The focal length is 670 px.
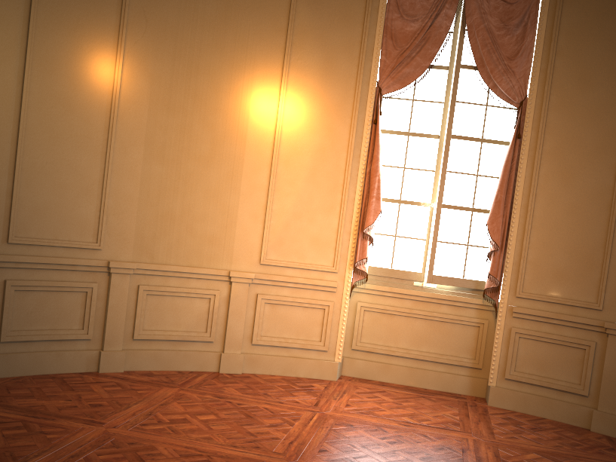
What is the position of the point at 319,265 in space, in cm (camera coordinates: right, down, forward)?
(10, 31, 593)

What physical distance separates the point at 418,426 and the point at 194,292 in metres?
2.16

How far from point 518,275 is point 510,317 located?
1.21 ft

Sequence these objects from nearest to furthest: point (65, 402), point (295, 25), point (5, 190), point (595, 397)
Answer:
point (65, 402) < point (5, 190) < point (595, 397) < point (295, 25)

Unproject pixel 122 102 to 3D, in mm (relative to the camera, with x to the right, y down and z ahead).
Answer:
(-1437, -997, 5305)

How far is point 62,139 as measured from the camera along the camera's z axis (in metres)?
5.04

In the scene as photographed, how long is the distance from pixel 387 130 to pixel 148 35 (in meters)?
2.22

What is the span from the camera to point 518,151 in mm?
5737

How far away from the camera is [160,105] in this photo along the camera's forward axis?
215 inches

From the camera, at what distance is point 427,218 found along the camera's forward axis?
6096 millimetres

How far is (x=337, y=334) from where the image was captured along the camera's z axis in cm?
597

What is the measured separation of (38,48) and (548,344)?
4552mm

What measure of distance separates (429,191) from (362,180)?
652 mm

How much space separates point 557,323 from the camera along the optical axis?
545 centimetres

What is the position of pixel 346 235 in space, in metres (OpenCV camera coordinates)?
(0.34, 0.04, 5.95)

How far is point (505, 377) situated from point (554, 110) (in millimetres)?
2301

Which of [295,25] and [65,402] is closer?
[65,402]

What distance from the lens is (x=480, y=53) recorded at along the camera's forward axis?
229 inches

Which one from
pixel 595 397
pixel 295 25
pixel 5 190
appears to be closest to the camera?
pixel 5 190

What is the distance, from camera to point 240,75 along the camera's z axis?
226 inches

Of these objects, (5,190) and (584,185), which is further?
(584,185)

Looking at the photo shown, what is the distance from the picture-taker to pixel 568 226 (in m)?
5.48

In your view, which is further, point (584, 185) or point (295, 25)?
point (295, 25)
